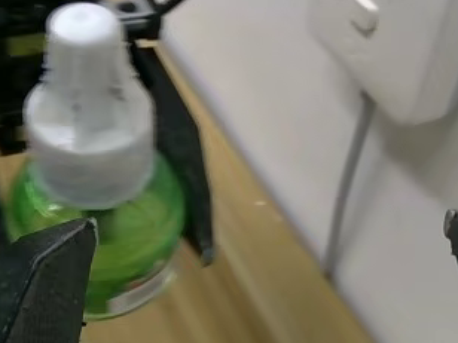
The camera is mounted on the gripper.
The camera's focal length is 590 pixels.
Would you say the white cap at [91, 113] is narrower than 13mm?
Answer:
No
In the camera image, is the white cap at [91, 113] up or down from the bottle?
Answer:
up
